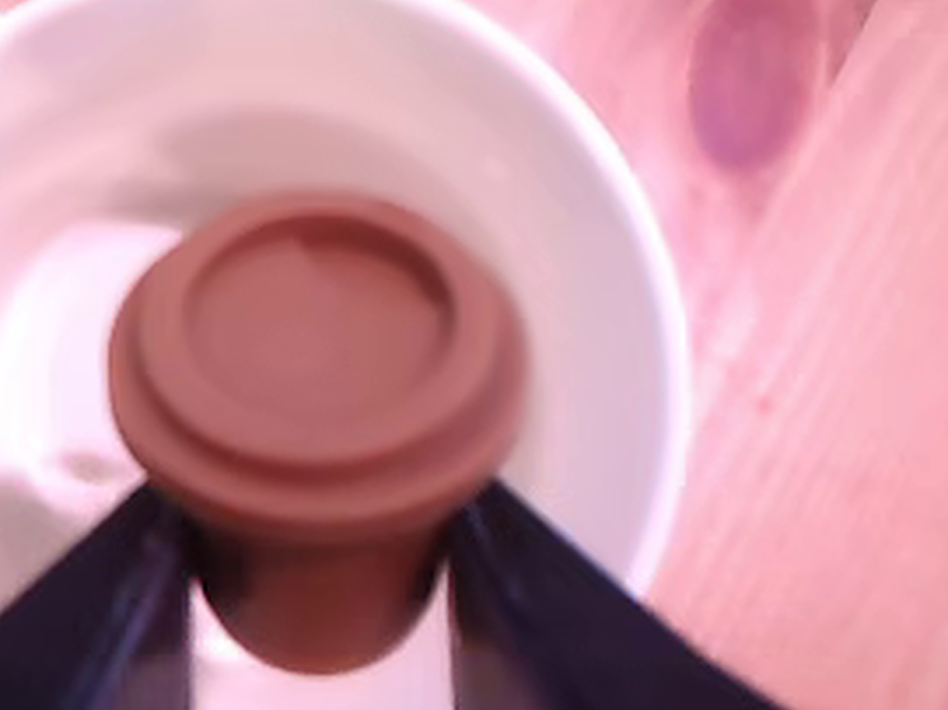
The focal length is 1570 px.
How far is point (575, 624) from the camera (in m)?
0.10
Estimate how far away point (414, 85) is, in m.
0.16
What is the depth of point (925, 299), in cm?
23.3
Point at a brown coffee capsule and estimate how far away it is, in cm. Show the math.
Position in the image: (320, 358)
Opposite edges: (231, 210), (428, 580)
Size in pixels = √((428 - 231)² + (580 - 210)²) = 419 px
True size ≈ 3.2 cm
Distance = focal length × true size / size in pixels = 1570 × 3.2 / 419 = 12.0 cm
